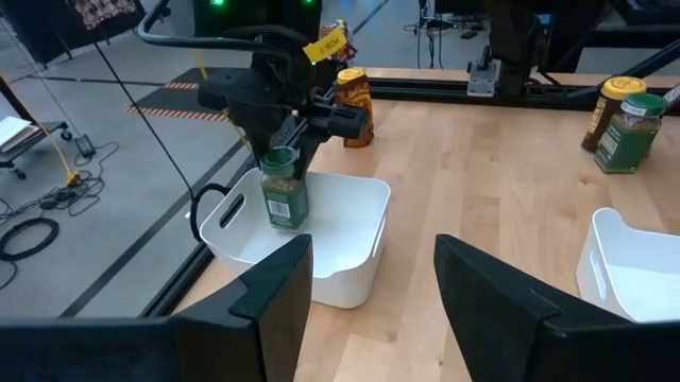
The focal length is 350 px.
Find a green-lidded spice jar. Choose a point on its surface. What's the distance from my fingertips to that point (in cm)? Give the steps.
Where the fingertips would meet: at (374, 254), depth ~ 11.0 cm
Green-lidded spice jar: at (285, 198), depth ~ 42.3 cm
Forward = object depth - fingertip depth = 42.3 - 11.0 = 31.3 cm
Right of the fingertips ~ -8.1 cm
Down from the fingertips ~ -1.4 cm
Distance = sqrt(forward**2 + right**2 + down**2) = sqrt(31.3**2 + (-8.1)**2 + (-1.4)**2) = 32.4 cm
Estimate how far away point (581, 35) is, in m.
0.800
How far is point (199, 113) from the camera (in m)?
2.919
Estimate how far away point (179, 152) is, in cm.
245.6
